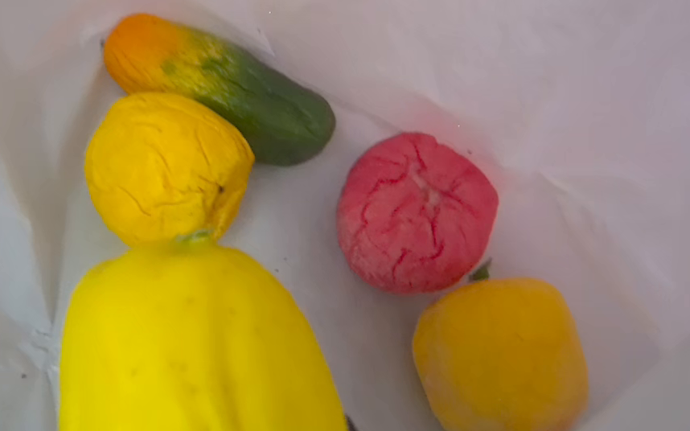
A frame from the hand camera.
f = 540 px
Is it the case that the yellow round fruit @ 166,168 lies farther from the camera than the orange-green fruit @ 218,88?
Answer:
no
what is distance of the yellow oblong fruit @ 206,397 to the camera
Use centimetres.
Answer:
7.3 cm
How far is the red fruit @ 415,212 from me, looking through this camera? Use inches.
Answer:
10.0 in
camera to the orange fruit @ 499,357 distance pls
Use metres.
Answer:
0.241 m
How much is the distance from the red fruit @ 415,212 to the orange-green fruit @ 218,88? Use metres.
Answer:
0.104 m
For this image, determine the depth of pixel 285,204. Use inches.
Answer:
11.6 in
